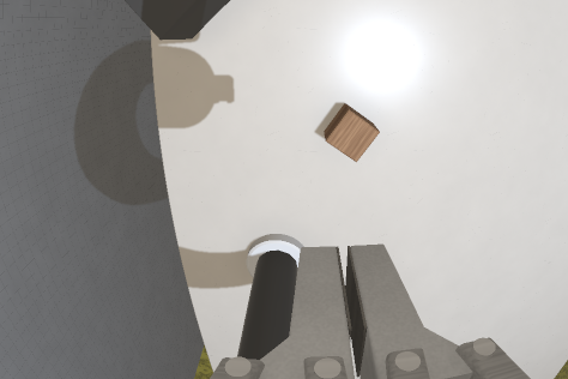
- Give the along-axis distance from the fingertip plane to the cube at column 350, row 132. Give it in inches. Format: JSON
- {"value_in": 11.1}
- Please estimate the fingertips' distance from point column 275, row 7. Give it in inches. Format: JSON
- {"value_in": 13.6}
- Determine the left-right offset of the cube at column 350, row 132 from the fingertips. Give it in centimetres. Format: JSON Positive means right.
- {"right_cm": 4.1}
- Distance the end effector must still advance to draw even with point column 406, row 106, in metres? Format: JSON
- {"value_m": 0.325}
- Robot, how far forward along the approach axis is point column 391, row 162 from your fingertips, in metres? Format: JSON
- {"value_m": 0.327}
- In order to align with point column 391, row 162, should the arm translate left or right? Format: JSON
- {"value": "right"}
